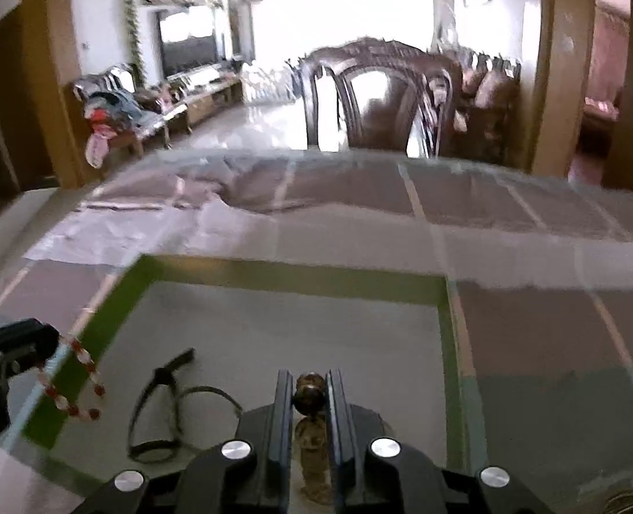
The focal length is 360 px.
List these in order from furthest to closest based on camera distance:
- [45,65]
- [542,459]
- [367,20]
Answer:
1. [367,20]
2. [45,65]
3. [542,459]

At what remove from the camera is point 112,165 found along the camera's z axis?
109.62 inches

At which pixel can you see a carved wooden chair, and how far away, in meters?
(386,95), 0.875 meters

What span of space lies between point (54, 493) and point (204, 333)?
204 mm

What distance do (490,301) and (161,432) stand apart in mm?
330

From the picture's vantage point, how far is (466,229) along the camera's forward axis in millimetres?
428

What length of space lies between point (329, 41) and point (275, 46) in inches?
32.09

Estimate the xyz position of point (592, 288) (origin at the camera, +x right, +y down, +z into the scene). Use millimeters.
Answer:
(349, 30, 348)

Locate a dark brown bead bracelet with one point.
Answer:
(313, 458)

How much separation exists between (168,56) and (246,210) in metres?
4.063

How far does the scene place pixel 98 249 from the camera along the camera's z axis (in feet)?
1.459

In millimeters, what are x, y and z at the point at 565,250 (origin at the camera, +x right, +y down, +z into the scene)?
(325, -17, 384)

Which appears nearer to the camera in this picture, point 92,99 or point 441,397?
point 441,397

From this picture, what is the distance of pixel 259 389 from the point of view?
0.263 m

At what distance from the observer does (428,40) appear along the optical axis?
440.8 centimetres

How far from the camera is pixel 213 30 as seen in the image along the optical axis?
13.339 ft

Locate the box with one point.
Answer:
(293, 274)

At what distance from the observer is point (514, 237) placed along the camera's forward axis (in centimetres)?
40.7

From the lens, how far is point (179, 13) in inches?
131.38

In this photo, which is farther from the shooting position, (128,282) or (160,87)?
(160,87)
